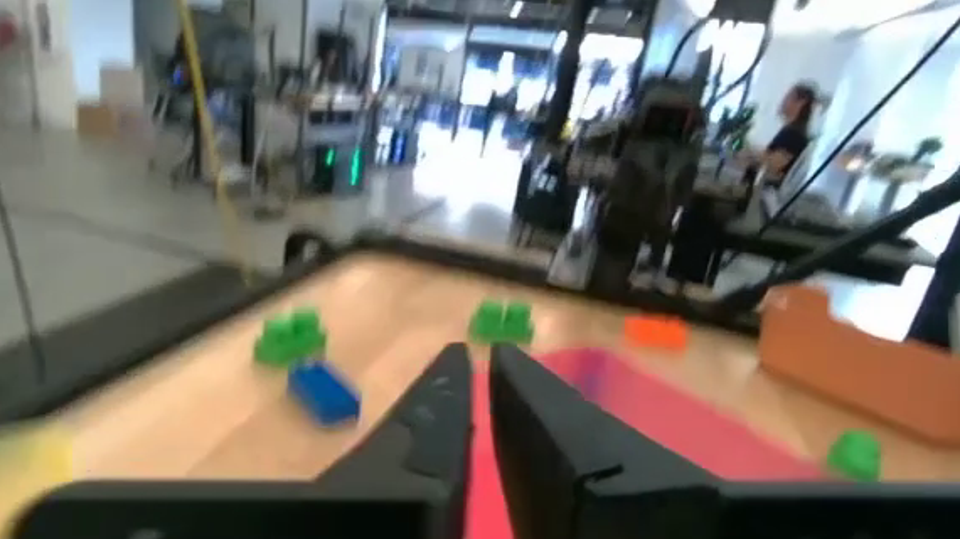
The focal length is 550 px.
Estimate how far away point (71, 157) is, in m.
5.126
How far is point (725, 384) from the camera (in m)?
0.551
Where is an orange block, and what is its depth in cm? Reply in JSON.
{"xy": [661, 332], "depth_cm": 62.3}
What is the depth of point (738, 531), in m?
0.035
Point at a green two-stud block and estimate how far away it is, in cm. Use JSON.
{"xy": [502, 324], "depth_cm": 57.8}
